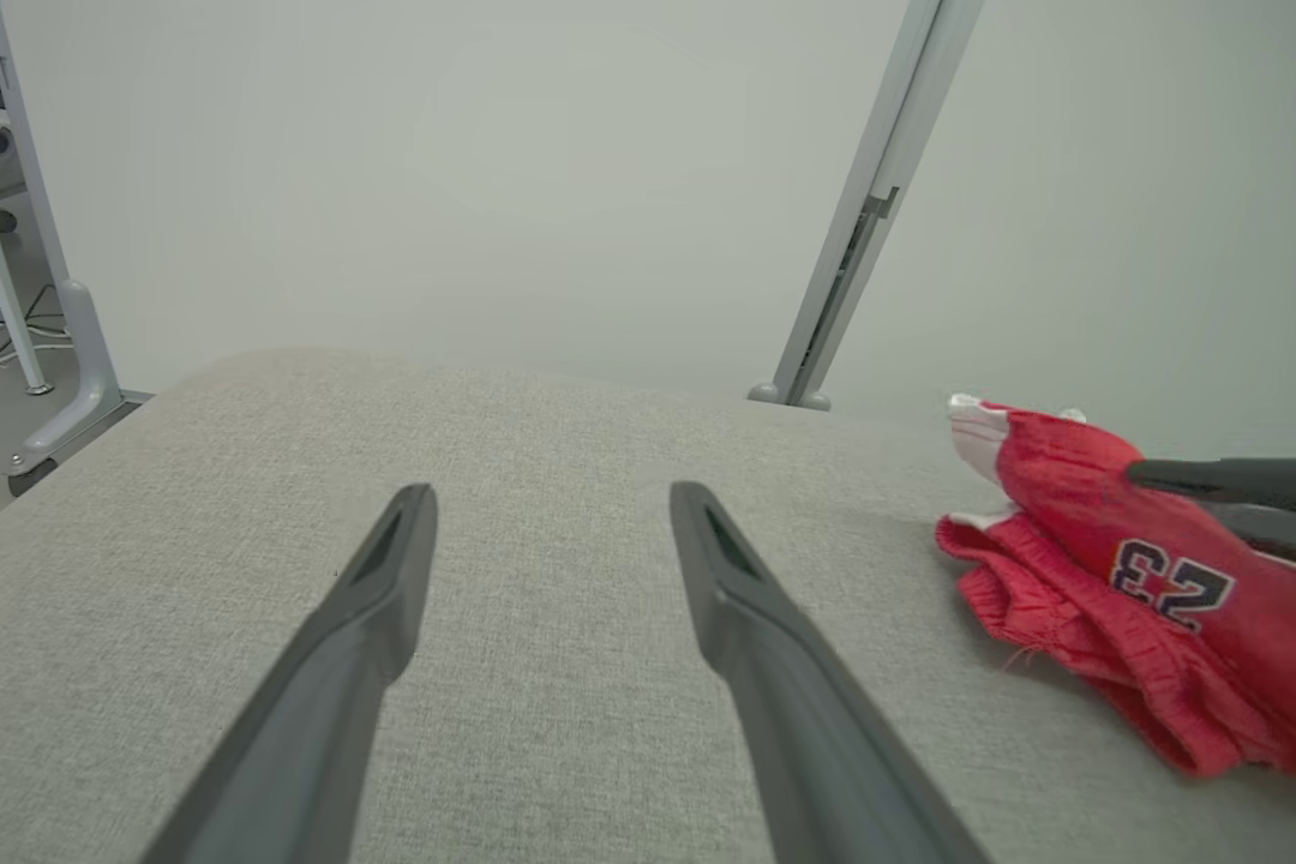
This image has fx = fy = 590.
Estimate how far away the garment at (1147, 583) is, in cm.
21.9
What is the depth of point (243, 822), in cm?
5.5
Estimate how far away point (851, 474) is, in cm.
37.0
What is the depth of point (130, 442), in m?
0.331
